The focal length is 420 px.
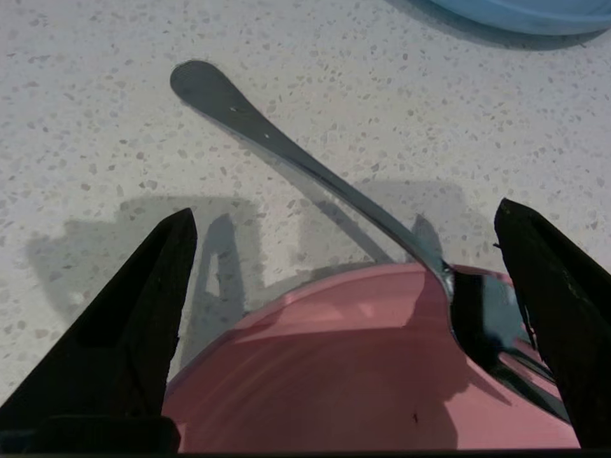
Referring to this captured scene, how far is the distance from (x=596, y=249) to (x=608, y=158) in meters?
0.047

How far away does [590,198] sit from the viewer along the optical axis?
0.575 ft

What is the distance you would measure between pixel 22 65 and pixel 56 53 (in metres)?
0.013

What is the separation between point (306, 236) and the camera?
15.3cm

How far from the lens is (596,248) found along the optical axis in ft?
0.548

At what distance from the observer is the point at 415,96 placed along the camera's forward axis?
0.182 metres

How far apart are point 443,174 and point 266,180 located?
7.3 centimetres

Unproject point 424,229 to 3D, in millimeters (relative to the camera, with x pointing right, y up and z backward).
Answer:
(46, 0, -160)

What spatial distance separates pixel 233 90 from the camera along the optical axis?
170mm

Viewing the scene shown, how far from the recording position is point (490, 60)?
0.195 meters

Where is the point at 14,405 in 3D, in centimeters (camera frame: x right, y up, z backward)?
(-4.4, -2.7, -6.2)

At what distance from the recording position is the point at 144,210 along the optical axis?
14.9cm

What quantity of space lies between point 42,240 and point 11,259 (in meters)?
0.011

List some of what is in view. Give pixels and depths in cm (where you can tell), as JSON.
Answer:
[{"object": "pink plate", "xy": [319, 369]}, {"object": "silver spoon", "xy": [288, 152], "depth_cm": 16.4}, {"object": "blue plate", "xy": [542, 13]}, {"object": "speckled countertop", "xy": [34, 96], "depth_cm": 15.9}]

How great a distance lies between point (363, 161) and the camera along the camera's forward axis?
0.167 metres
